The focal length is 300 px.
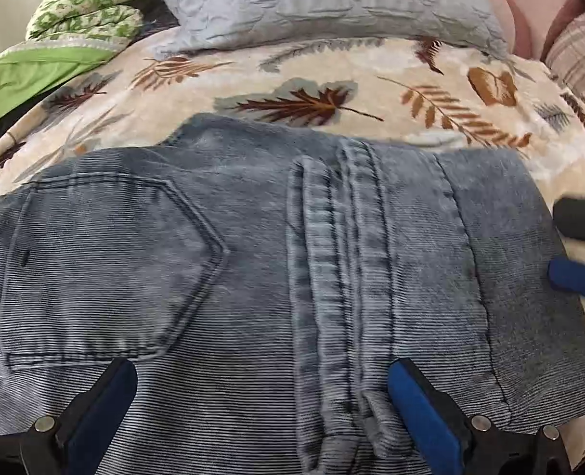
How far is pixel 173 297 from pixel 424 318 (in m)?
0.12

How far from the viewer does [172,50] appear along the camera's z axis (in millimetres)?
374

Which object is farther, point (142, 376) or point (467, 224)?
point (467, 224)

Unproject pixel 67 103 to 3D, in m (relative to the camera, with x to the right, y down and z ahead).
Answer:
(-0.363, -0.244, 0.354)

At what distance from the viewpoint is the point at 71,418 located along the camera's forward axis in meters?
0.05

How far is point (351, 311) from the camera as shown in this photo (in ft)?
0.42

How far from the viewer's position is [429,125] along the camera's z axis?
0.822 ft

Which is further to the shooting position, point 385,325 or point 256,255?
point 256,255

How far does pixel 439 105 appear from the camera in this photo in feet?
0.91

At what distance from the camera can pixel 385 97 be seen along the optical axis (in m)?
0.28

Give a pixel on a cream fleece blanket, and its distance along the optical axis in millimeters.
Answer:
(357, 74), 312 millimeters

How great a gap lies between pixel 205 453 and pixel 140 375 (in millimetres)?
46

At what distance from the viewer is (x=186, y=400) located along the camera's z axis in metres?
0.11

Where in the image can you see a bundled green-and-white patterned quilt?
(87, 7)

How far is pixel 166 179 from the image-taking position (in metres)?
0.16

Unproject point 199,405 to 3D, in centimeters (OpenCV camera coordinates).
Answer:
(-3.8, 7.0, 10.5)

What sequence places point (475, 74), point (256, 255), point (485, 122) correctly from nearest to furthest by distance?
1. point (256, 255)
2. point (485, 122)
3. point (475, 74)

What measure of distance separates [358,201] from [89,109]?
1.281 feet

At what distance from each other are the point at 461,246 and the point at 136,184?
184 millimetres
